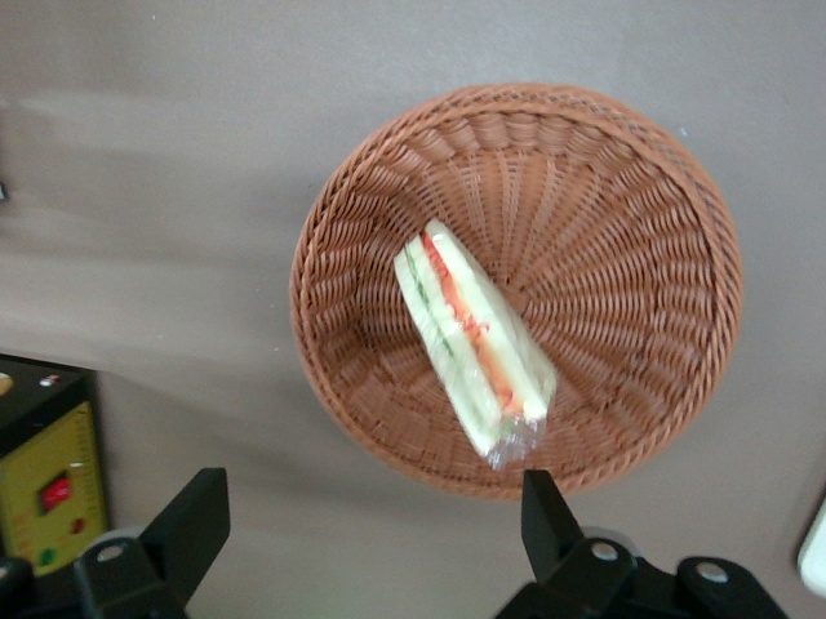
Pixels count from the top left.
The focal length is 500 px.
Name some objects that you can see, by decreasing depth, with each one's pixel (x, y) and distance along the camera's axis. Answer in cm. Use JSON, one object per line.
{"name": "black and yellow box", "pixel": [53, 503], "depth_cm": 41.9}
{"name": "brown wicker basket", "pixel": [613, 245], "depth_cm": 34.4}
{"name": "wrapped sandwich", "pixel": [500, 386], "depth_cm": 28.4}

